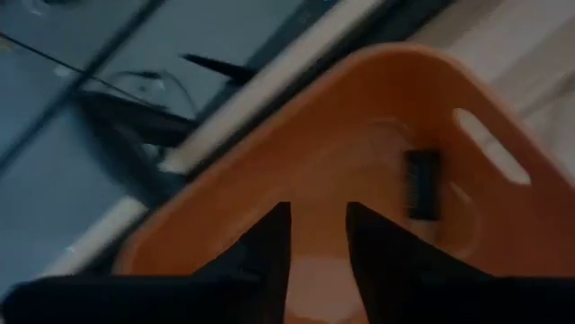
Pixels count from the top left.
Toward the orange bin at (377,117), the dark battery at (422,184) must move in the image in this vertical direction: up.
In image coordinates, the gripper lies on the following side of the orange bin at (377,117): left.
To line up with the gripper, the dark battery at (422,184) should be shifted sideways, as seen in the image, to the left.
